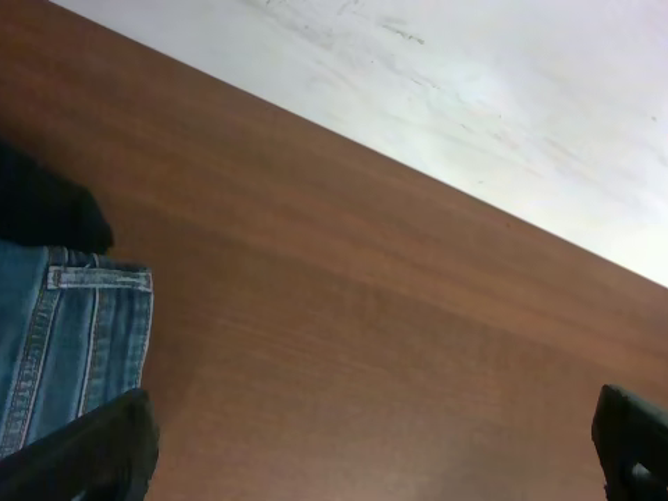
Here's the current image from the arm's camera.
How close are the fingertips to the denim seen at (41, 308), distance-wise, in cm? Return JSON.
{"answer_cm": 25.2}
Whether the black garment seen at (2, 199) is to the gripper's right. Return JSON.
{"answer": false}
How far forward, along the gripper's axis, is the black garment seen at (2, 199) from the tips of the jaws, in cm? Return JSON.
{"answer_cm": 22.3}
